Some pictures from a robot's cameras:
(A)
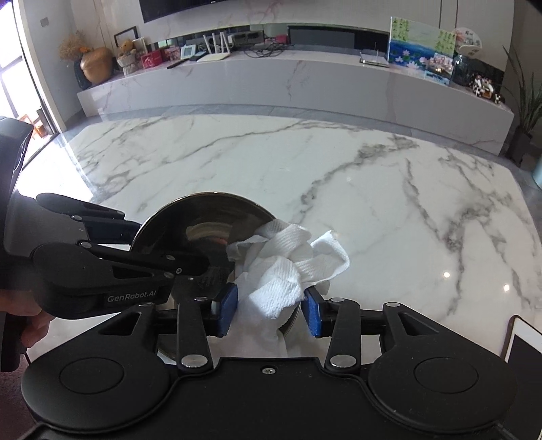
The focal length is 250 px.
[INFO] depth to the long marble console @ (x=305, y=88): 1227 millimeters
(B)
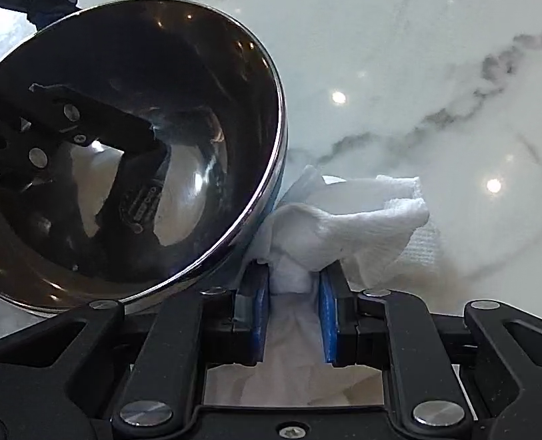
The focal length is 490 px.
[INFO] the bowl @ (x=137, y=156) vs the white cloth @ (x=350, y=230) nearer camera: the white cloth
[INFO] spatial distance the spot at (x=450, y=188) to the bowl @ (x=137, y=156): 137 millimeters
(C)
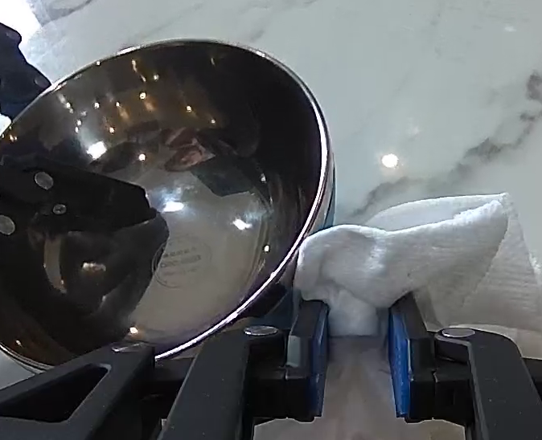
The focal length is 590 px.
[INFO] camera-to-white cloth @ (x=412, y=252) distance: 127 millimeters
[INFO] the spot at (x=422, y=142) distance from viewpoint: 259 millimeters
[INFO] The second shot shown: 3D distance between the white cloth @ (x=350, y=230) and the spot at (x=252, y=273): 28 millimeters
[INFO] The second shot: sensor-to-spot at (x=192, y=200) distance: 189 millimeters
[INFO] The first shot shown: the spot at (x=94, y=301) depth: 97 millimeters
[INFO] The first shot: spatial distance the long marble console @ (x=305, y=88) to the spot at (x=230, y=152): 1074 millimeters
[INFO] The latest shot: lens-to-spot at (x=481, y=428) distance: 67 millimeters
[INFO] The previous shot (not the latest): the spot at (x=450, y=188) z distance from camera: 216 millimeters
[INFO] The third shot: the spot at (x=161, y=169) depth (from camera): 233 millimeters
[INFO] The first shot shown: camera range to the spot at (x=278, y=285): 122 millimeters
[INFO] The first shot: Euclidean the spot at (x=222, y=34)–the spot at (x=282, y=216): 1560 millimeters
